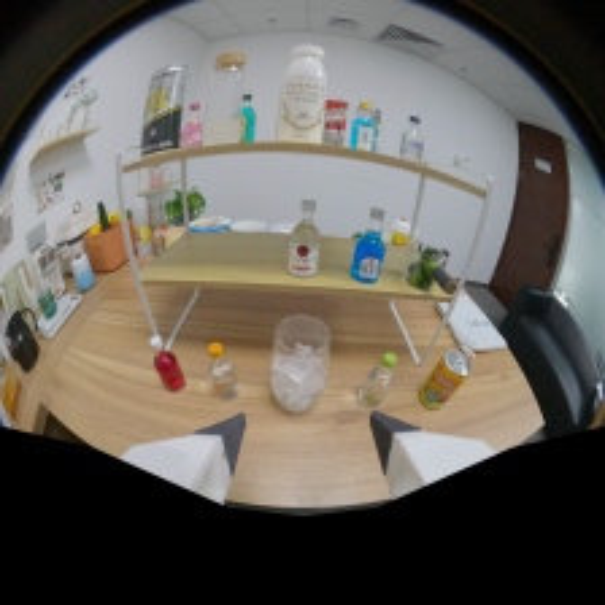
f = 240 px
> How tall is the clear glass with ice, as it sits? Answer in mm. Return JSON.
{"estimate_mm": 130}
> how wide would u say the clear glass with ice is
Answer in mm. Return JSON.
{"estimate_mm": 60}
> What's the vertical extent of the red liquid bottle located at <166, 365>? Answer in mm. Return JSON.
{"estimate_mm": 97}
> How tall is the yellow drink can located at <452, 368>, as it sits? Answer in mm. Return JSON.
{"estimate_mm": 95}
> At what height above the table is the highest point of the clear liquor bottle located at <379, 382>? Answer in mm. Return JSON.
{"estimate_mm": 105}
